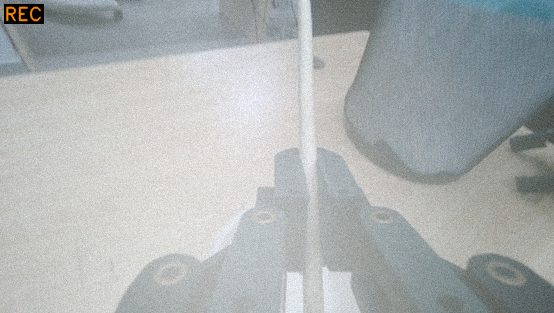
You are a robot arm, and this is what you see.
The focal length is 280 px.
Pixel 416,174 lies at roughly 34 centimetres from the camera.
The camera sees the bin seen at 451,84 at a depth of 27 centimetres.
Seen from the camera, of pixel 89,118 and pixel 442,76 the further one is pixel 89,118.
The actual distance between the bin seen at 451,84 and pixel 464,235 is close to 16 centimetres.
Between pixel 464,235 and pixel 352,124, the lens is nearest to pixel 464,235.
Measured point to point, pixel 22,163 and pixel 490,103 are 45 centimetres apart.
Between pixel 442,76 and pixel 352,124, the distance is 13 centimetres.
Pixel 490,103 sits 27 centimetres from the camera.
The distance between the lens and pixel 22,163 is 27 centimetres.
